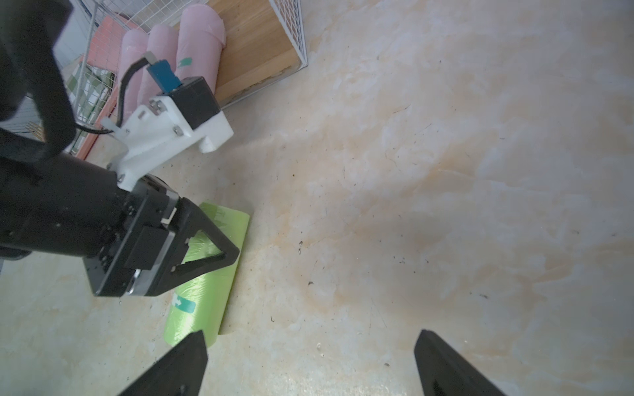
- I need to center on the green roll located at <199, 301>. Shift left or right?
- left
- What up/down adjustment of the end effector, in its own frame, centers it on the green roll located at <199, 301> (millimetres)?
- down 67mm
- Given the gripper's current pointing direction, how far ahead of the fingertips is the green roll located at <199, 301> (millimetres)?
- 78mm
